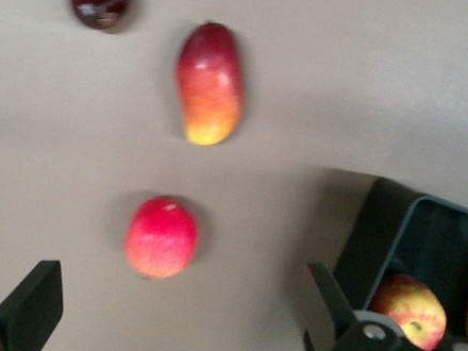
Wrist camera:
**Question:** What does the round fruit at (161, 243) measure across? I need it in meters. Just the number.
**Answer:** 0.071

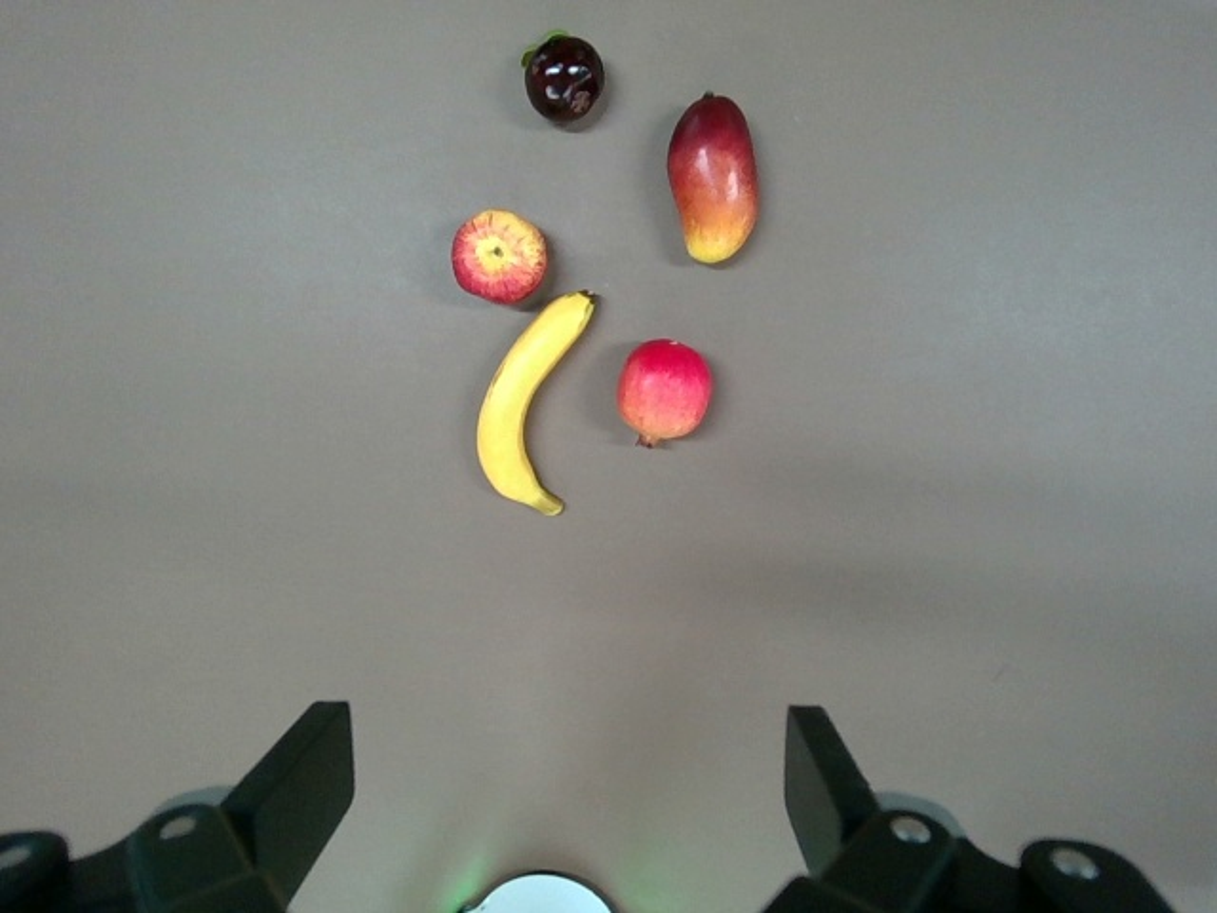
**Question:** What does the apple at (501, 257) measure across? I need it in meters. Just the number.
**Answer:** 0.073

